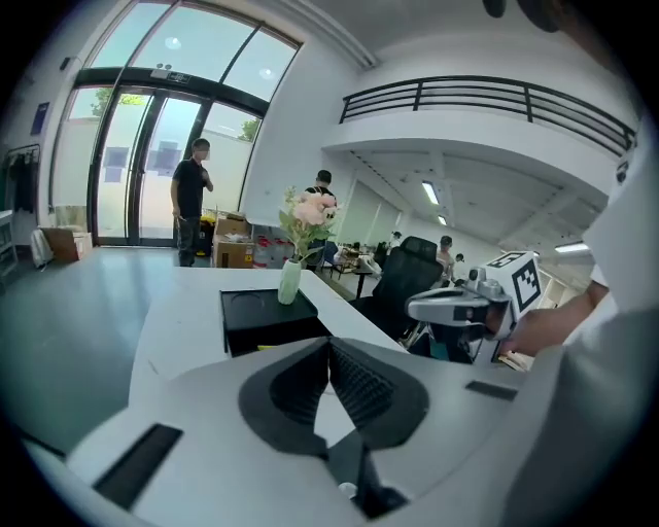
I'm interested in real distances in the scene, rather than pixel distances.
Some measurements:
How far does point (242, 169) sit from point (380, 295)? No need to be exact. Don't use digits. Answer: two hundred ninety-two centimetres
Estimate depth: point (354, 239). No need to be exact. Don't use digits. Answer: four hundred fifty-nine centimetres
Point (380, 295) — depth? No need to be exact. Don't use digits. Answer: one hundred forty-eight centimetres
